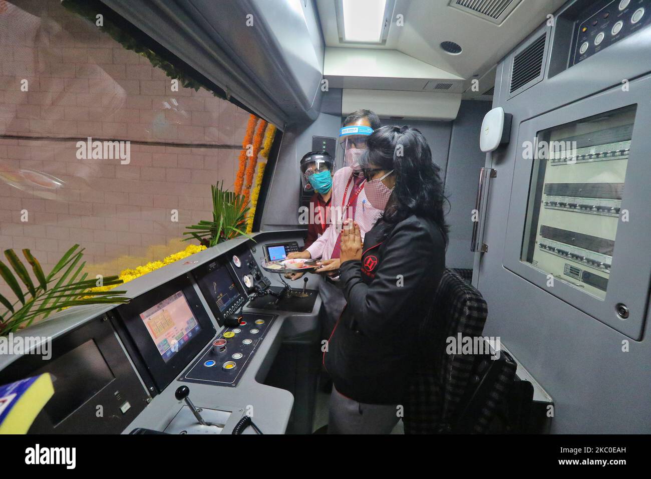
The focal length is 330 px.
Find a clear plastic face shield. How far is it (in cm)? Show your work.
Location: (353, 144)
Edges: (349, 166), (357, 126)
Size in the image = √((357 − 349)² + (166 − 126)²) = 41 px
Actual size ≈ 20.3 cm
Depth = focal length × actual size ÷ size in the image = 330 × 20.3 ÷ 41 = 163.4 cm
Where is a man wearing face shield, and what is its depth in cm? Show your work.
Location: (342, 211)
Edges: (327, 334), (364, 109)
Size in the image = √((364 − 327)² + (334 − 109)²) = 228 px
Actual size ≈ 113.6 cm
Depth = focal length × actual size ÷ size in the image = 330 × 113.6 ÷ 228 = 164.4 cm
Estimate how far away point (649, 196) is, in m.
0.899
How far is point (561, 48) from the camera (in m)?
1.279
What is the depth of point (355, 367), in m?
1.024
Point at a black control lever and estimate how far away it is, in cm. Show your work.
Location: (186, 398)
Edges: (177, 389), (222, 427)
Size in the image = √((222 − 177)² + (427 − 389)²) = 59 px
Actual size ≈ 15.0 cm
Depth = focal length × actual size ÷ size in the image = 330 × 15.0 ÷ 59 = 83.9 cm
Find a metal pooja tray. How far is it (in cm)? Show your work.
Location: (288, 266)
Edges: (262, 266), (319, 265)
Size in the image = √((319 − 262)² + (266 − 265)²) = 57 px
Actual size ≈ 23.9 cm
Depth = focal length × actual size ÷ size in the image = 330 × 23.9 ÷ 57 = 138.4 cm
